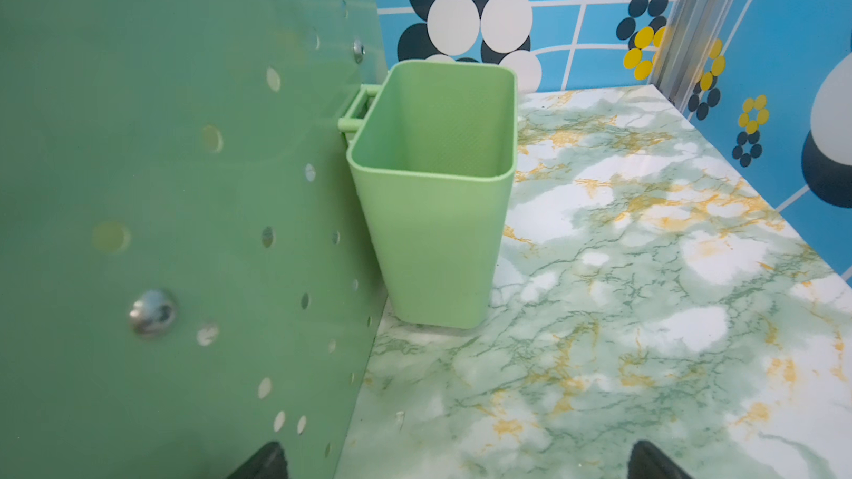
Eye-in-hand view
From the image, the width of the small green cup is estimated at 57 millimetres.
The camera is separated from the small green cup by 130 millimetres.
